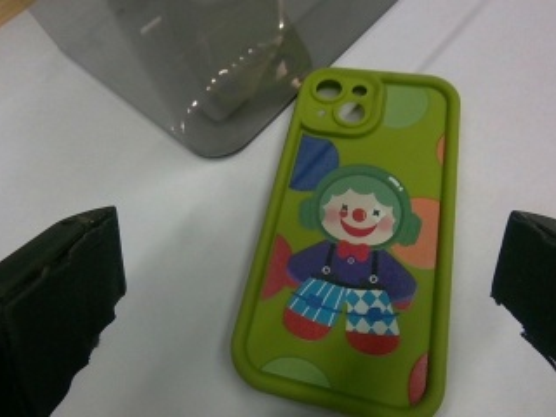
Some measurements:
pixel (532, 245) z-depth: 8 cm.
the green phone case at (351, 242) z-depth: 15 cm.
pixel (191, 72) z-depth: 14 cm.
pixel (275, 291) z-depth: 15 cm.
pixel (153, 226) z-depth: 18 cm.
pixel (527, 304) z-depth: 8 cm.
